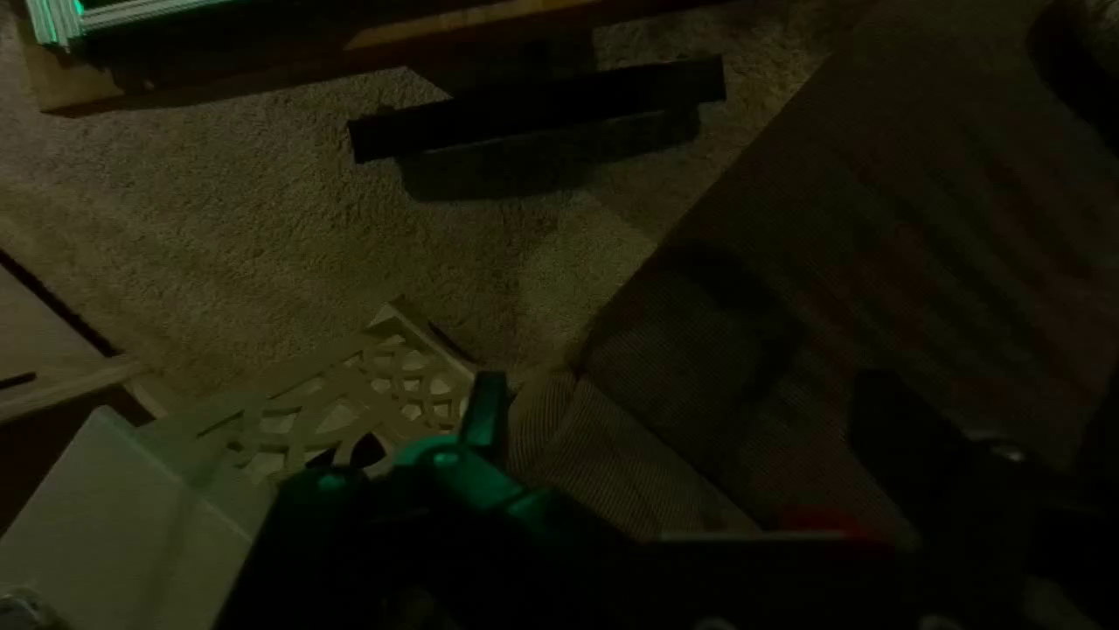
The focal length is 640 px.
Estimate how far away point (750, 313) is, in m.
0.785
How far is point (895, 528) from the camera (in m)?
0.773
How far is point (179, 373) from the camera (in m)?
1.313
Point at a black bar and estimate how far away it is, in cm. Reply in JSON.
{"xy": [510, 110], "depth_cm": 102.7}
